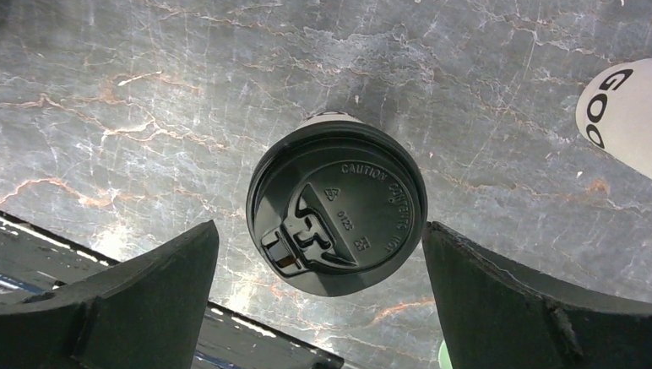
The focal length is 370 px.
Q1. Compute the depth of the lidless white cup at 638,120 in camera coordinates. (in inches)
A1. 8.2

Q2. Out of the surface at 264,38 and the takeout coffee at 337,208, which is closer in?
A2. takeout coffee at 337,208

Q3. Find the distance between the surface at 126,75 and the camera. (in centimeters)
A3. 25.7

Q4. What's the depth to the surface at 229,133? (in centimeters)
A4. 27.5

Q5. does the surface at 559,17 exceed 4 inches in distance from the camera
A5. yes

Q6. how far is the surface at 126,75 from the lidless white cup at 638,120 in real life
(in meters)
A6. 0.327

